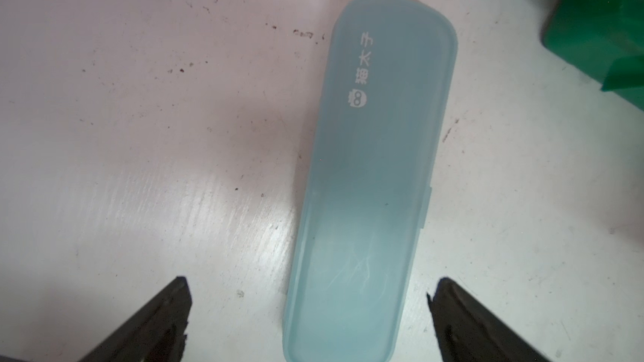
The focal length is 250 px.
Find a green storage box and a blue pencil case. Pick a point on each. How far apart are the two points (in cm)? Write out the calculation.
Green storage box: pixel (608, 28), depth ≈ 13.6 cm
Blue pencil case: pixel (393, 50), depth ≈ 14.1 cm
Difference across the image ≈ 11.5 cm
Depth difference = 14.1 - 13.6 = 0.5 cm
Distance = sqrt(difference across the image^2 + depth difference^2) = sqrt(11.5^2 + 0.5^2) = 11.5 cm
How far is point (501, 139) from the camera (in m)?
0.176
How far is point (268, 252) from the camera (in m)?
0.162
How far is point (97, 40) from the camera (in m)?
0.137
